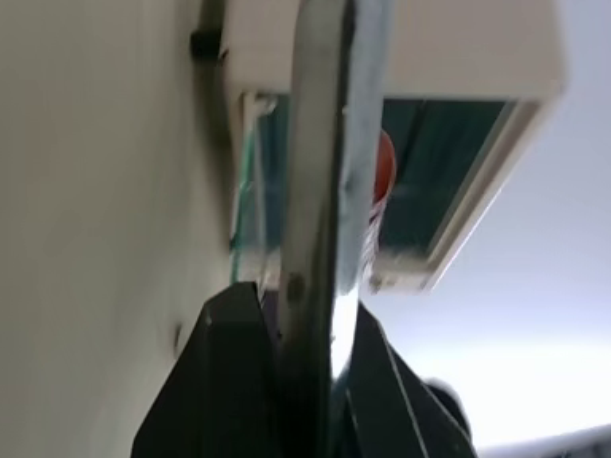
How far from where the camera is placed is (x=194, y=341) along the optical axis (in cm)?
7.2

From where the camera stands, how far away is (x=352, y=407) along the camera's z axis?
6.3 centimetres

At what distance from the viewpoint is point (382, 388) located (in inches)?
2.62

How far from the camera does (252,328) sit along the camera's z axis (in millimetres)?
74

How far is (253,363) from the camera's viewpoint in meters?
0.068
